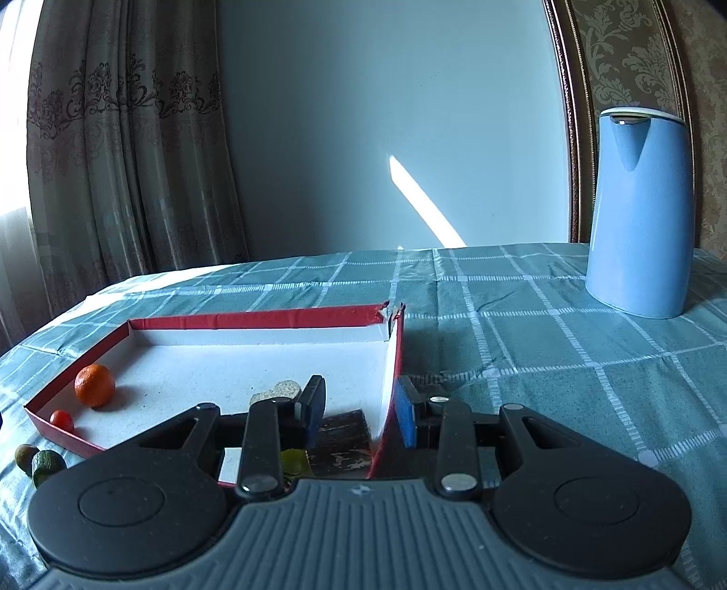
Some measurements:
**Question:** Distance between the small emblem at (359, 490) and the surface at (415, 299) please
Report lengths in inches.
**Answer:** 13.4 in

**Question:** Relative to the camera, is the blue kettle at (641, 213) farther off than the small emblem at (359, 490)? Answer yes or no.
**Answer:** Yes

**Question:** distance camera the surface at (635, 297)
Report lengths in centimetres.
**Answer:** 28.2 cm

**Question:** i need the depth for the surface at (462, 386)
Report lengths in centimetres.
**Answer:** 23.5 cm

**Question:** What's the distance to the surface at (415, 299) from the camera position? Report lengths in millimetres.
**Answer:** 387 mm

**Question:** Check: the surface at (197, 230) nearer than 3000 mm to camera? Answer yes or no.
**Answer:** Yes

